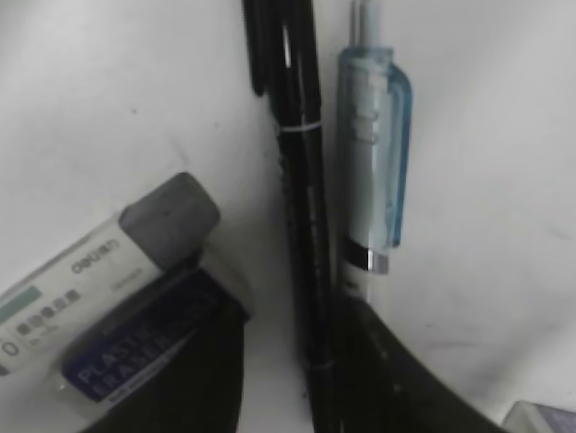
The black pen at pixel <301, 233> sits 11.4 centimetres from the camera.
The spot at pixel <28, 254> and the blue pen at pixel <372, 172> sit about 8.3 centimetres from each other.
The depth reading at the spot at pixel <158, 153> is 11.3 centimetres.
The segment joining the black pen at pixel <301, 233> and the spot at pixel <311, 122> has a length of 2.6 centimetres.
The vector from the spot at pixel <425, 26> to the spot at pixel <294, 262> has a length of 6.0 centimetres.
